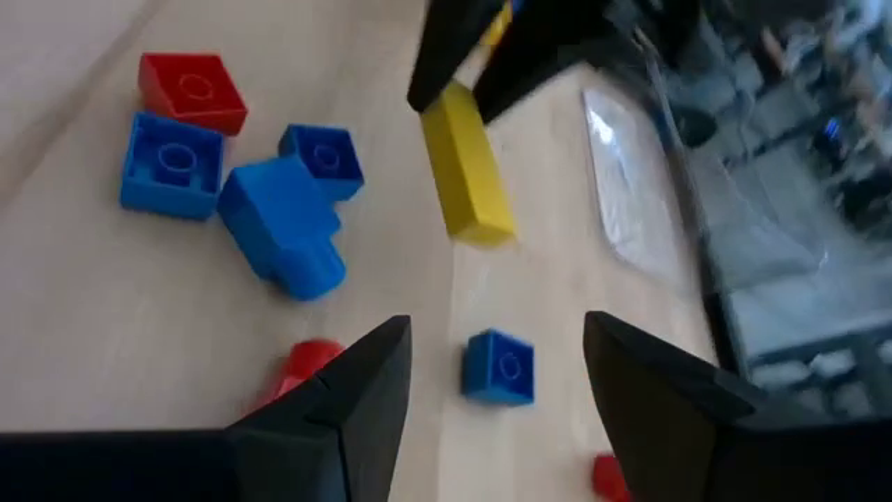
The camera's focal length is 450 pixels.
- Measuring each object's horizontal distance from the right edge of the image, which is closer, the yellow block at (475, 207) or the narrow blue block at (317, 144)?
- The yellow block
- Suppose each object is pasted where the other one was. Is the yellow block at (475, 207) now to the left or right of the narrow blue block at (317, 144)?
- Left
